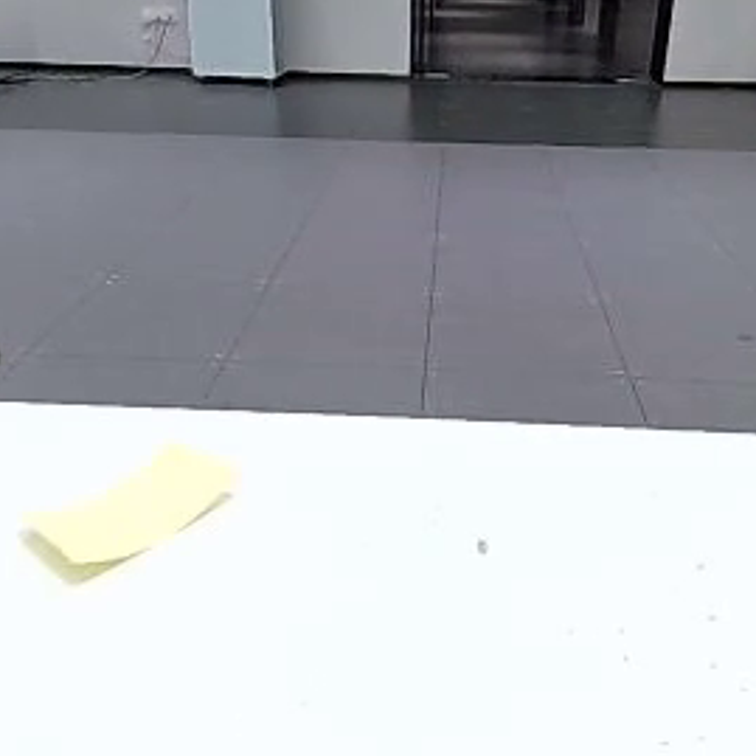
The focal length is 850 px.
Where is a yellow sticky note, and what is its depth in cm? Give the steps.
Position in the image: (119, 524)
Endpoints: (57, 550), (221, 463)
Span in the image = sqrt((221 - 57)^2 + (550 - 463)^2) = 186 px
Real span: about 8.4 cm
Distance from the camera = focal length * real span / span in the image = 850 * 8.4 / 186 = 38.4 cm
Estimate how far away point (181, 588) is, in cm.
35.7
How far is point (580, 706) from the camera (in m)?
0.31
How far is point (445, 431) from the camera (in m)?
0.47
